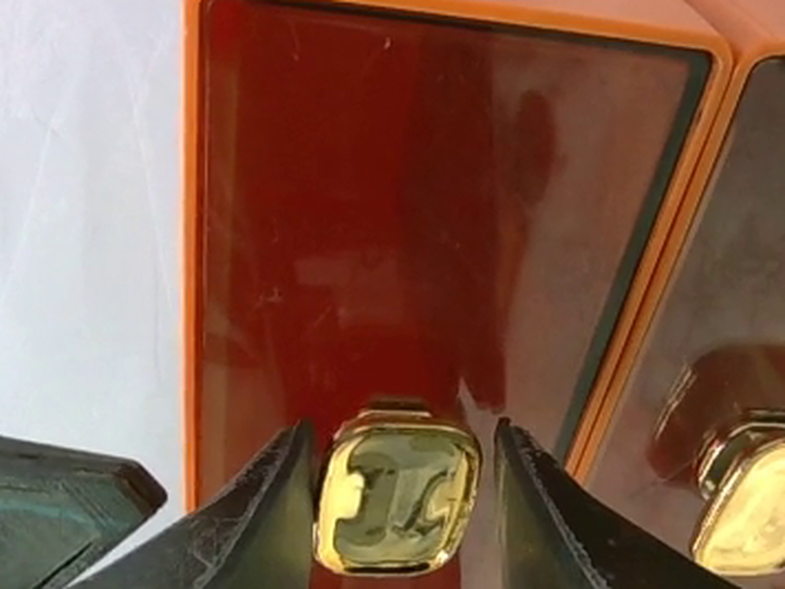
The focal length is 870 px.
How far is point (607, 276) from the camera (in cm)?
13.5
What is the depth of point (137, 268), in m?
0.559
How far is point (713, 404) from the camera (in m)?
0.157
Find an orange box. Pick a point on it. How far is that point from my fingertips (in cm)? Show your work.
Where the fingertips would meet: at (406, 443), depth ≈ 14.9 cm
Orange box: at (448, 89), depth ≈ 11.3 cm
Ahead = object depth - fingertip depth = 11.3 - 14.9 = -3.6 cm
Right of the fingertips ≈ 0.6 cm
Down from the fingertips ≈ -5.1 cm
Straight-line distance = √(ahead² + right² + down²) = √((-3.6)² + 0.6² + (-5.1)²) = 6.3 cm
